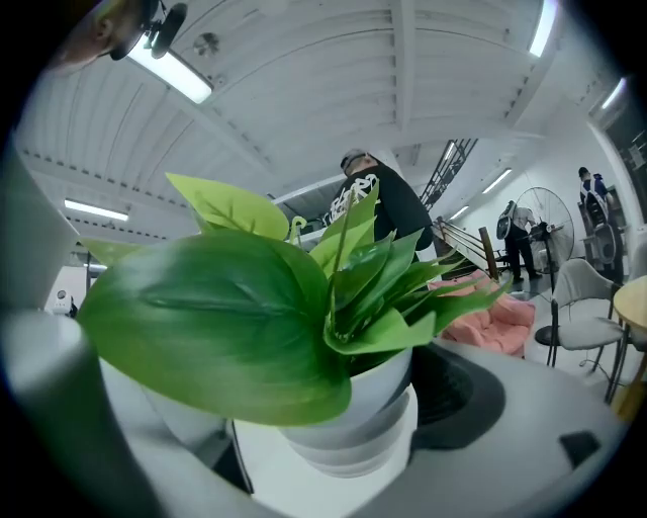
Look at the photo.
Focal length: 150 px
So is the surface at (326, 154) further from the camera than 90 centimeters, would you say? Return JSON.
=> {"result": true}
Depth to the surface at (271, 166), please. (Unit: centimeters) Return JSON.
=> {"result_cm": 206}
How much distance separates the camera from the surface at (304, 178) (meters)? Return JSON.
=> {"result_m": 2.30}
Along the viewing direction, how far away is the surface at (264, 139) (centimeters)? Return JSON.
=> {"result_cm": 161}
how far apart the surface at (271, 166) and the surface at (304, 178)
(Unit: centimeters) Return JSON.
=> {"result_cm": 56}
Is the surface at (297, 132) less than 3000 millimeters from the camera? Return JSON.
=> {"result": true}
